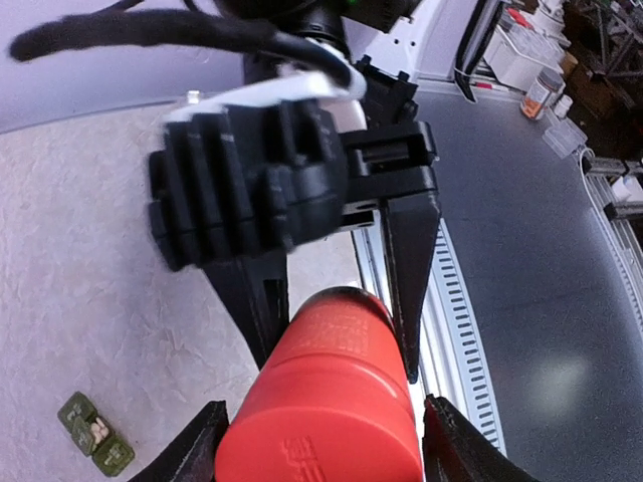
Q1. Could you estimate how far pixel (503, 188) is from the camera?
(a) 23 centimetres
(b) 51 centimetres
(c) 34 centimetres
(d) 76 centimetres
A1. (b) 51 centimetres

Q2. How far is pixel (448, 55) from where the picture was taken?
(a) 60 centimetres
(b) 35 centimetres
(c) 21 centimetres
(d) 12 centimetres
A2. (a) 60 centimetres

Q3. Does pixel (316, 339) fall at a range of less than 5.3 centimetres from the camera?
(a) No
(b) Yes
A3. (a) No

